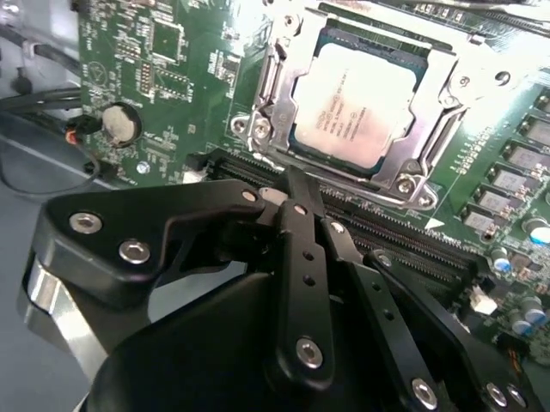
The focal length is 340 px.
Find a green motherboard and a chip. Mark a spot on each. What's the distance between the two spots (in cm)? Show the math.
Green motherboard: at (180, 60), depth ≈ 16.4 cm
Chip: at (354, 96), depth ≈ 13.8 cm
Difference across the image ≈ 8.2 cm
Depth difference = 16.4 - 13.8 = 2.6 cm
Distance = √(difference across the image² + depth difference²) = √(8.2² + 2.6²) = 8.6 cm
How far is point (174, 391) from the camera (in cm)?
5.4
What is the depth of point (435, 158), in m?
0.142
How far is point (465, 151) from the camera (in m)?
0.141
